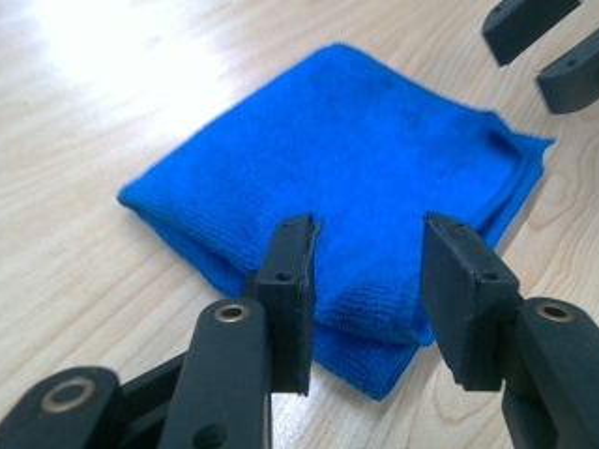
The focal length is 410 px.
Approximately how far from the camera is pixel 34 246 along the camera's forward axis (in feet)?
0.617

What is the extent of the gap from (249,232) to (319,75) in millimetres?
109

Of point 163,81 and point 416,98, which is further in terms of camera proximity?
point 163,81

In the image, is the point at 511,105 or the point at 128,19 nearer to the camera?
the point at 511,105

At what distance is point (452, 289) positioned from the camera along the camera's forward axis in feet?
0.270

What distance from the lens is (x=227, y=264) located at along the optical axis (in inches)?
6.43

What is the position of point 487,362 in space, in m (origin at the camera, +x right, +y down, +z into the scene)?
(0.036, 0.026, 0.075)

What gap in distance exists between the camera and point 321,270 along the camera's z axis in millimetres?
148

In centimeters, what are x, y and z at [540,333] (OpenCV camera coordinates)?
(3.7, 1.7, 6.0)

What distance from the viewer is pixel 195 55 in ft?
0.931

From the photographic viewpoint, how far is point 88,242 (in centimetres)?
18.8

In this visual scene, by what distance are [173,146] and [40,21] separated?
0.196 meters

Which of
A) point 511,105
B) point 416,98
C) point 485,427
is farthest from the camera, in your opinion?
point 511,105

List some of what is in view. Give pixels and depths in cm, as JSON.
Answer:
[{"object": "cloth", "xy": [343, 148], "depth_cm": 19.9}]

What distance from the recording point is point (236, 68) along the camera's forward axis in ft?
0.894

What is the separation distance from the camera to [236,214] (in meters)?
0.168

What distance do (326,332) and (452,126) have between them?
5.06 inches

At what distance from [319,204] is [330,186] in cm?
1.3
